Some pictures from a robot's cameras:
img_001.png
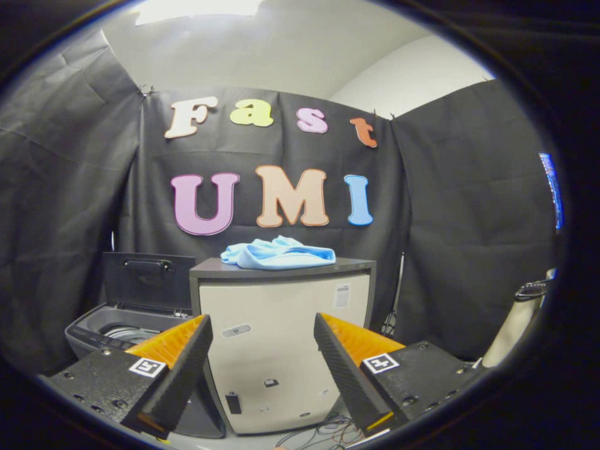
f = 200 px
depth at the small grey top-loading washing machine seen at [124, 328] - 38.6 centimetres
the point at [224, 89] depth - 92.7 centimetres
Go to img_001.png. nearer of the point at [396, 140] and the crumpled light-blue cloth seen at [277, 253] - the crumpled light-blue cloth seen at [277, 253]
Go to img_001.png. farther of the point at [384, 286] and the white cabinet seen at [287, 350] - the point at [384, 286]
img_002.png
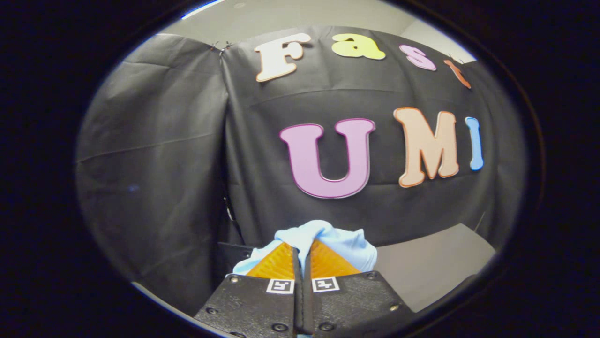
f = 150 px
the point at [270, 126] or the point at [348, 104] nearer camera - the point at [348, 104]
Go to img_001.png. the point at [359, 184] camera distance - 105.7 centimetres
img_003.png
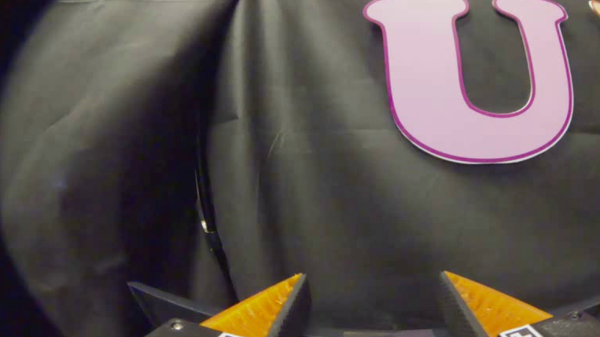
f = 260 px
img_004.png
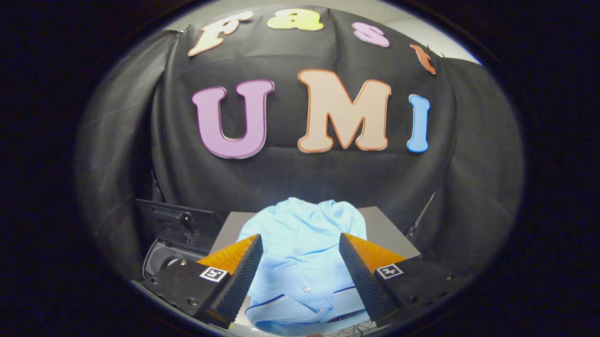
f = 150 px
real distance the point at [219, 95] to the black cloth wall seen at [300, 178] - 45.8 centimetres
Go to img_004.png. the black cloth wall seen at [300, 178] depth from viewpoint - 55.4 centimetres
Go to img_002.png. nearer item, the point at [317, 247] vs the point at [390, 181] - the point at [317, 247]
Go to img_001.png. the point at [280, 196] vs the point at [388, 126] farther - the point at [388, 126]
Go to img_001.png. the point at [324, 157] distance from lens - 101.7 centimetres
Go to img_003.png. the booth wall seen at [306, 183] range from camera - 32.9 centimetres
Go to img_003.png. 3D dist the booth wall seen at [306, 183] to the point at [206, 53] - 26.3 centimetres
